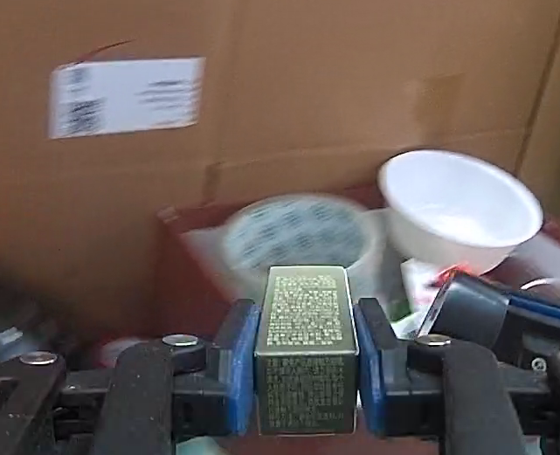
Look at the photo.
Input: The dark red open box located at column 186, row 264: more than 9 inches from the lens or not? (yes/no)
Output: yes
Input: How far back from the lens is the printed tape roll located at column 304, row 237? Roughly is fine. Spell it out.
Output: sixteen inches
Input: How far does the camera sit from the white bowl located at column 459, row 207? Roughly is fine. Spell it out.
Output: twenty inches
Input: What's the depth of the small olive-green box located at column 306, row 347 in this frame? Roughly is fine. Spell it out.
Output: five inches
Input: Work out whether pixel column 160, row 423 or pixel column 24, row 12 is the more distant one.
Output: pixel column 24, row 12
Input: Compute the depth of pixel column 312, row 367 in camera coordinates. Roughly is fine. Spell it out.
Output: four inches
